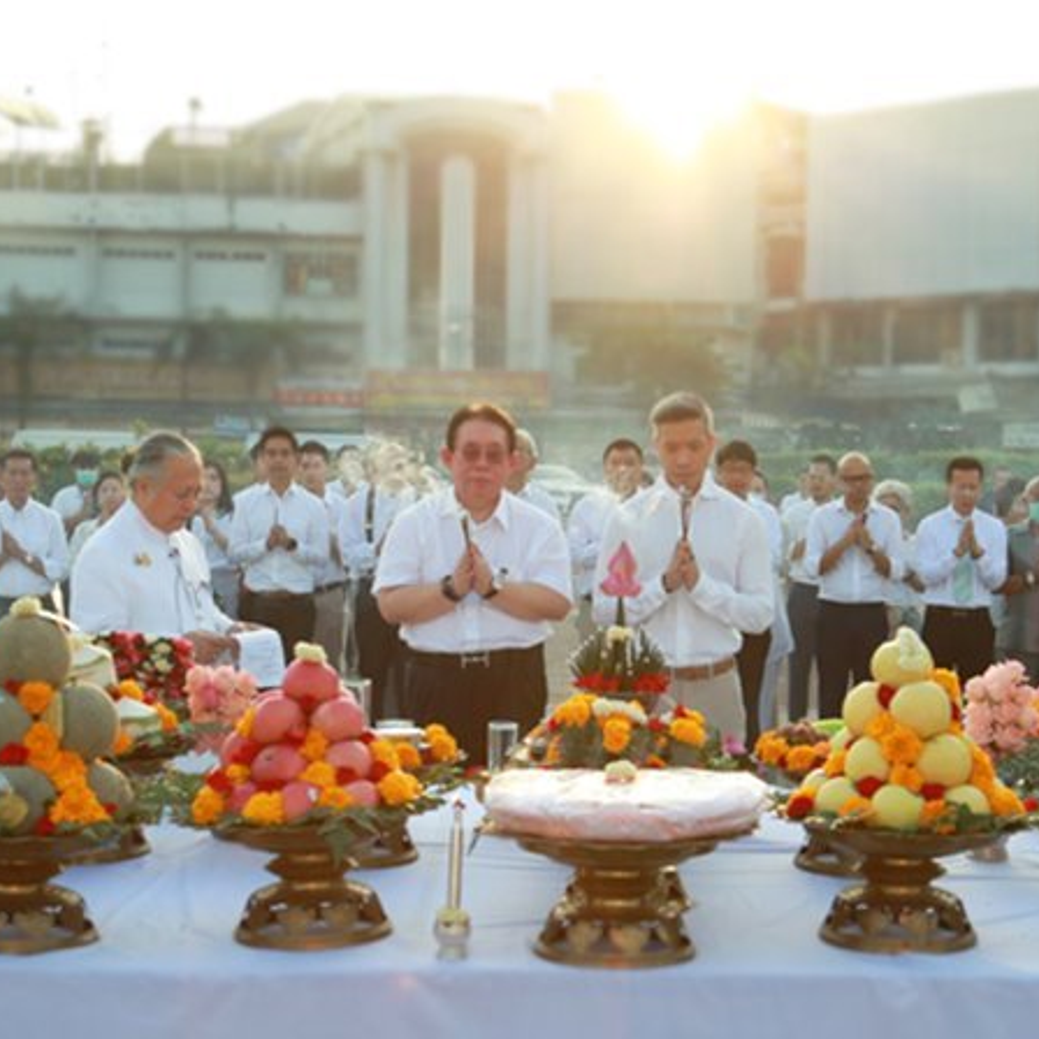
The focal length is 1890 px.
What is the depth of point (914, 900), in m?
3.04
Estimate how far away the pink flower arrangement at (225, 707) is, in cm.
423.0
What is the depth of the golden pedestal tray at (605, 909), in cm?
294.3
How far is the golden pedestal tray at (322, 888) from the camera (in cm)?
302.9
